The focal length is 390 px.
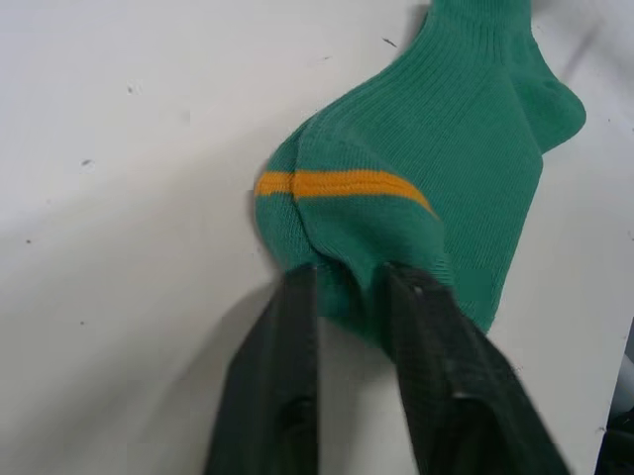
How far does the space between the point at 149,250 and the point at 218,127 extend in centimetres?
4.8

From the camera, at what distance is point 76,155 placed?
0.348 ft

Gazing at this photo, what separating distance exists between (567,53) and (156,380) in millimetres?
311

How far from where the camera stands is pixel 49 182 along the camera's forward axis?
100mm

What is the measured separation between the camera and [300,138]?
0.378ft

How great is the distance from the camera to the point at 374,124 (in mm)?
132

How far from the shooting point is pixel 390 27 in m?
0.195

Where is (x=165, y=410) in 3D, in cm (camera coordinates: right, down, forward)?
(-3.4, 3.9, 8.7)

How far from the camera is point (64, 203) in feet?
0.326

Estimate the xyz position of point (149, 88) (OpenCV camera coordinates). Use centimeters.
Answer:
(-5.4, -4.8, 12.5)

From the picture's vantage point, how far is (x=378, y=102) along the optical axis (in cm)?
13.8

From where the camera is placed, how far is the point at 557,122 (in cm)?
18.1

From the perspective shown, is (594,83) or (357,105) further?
(594,83)

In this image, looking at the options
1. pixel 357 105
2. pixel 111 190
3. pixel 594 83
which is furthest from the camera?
pixel 594 83

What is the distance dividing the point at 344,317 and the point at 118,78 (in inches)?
4.02

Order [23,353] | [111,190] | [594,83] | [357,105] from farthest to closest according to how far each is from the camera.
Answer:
[594,83], [357,105], [111,190], [23,353]

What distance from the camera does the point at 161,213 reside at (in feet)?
0.351

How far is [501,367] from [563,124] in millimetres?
162

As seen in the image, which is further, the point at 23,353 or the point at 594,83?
the point at 594,83

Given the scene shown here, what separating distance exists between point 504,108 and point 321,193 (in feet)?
0.369

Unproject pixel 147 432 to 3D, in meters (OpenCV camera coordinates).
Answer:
(-0.037, 0.043, 0.084)

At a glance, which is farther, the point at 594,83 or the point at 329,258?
the point at 594,83

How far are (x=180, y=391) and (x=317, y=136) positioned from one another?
0.252 feet
